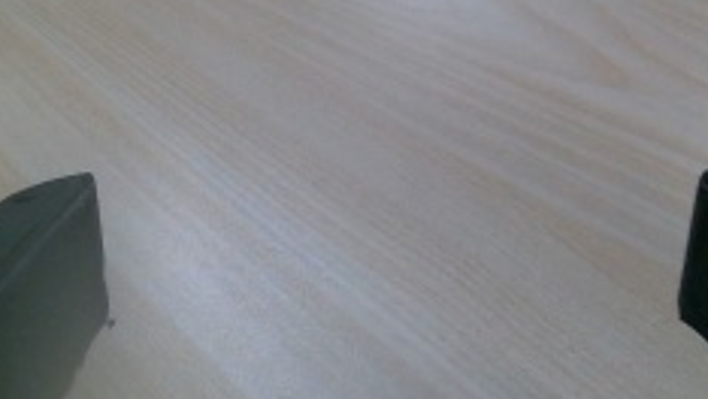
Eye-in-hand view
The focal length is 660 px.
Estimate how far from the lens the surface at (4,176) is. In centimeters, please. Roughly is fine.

18 cm

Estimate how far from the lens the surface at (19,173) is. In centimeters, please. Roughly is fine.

18 cm

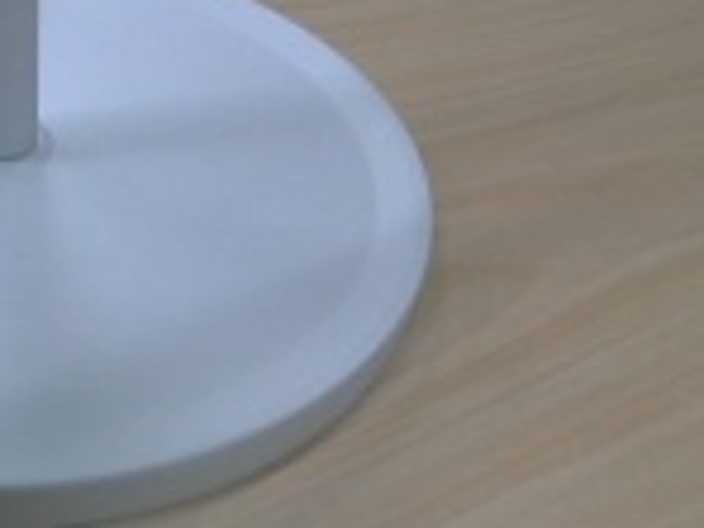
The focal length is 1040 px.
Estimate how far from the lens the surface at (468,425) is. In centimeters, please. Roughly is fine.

22 cm

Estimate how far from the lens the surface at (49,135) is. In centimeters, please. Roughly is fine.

24 cm

